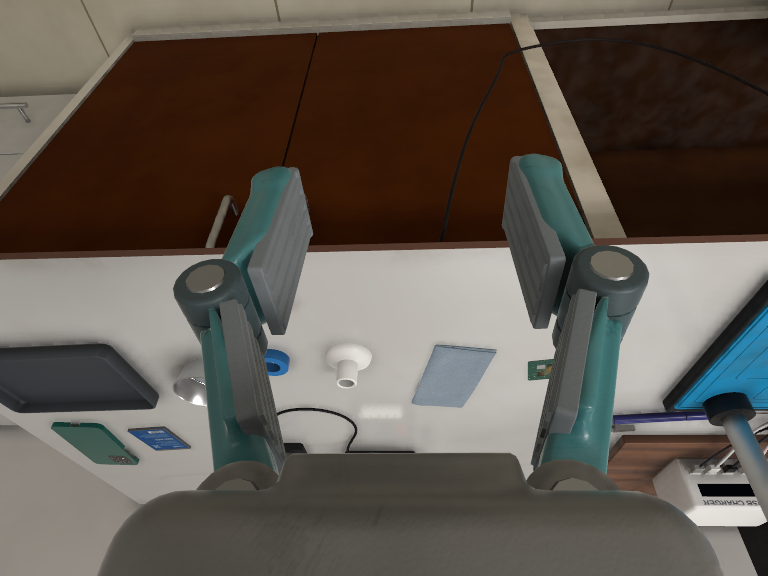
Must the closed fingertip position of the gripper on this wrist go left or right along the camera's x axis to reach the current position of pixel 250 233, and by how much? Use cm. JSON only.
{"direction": "left", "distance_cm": 3.8}

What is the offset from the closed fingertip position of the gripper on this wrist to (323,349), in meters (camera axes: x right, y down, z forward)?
(-0.074, 0.089, 0.396)

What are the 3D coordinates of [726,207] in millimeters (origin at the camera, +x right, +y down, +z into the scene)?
(750, -176, 1030)

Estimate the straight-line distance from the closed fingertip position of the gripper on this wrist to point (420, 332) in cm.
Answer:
37.4

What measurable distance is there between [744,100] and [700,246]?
3.164 ft

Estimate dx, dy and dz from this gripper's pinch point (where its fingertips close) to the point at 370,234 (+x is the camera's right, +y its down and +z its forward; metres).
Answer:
(-0.022, -0.046, 0.441)

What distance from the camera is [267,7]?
97.4 cm

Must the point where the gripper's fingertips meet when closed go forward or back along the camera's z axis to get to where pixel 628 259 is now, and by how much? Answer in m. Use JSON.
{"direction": "back", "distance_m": 0.038}

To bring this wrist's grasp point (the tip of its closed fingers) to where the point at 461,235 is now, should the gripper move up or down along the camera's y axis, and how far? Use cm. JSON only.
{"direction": "up", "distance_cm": 4.3}

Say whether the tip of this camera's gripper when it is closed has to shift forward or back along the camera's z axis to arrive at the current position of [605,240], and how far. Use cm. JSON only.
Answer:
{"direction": "forward", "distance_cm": 26.7}

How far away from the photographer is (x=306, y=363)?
0.555 m

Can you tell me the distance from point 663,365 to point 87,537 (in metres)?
1.126

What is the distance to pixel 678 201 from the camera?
3.447ft

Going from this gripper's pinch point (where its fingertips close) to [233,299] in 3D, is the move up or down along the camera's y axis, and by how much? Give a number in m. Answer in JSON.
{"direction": "down", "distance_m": 0.022}

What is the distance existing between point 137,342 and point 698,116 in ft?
4.137

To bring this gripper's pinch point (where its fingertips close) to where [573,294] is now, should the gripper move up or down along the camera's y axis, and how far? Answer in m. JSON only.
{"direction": "down", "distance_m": 0.021}

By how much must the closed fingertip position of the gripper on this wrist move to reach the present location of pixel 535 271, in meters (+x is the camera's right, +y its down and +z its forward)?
(0.030, 0.016, -0.024)

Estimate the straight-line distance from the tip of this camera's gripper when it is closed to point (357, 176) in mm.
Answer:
536

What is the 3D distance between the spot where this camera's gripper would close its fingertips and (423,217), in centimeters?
46.3

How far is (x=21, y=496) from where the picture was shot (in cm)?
104.6
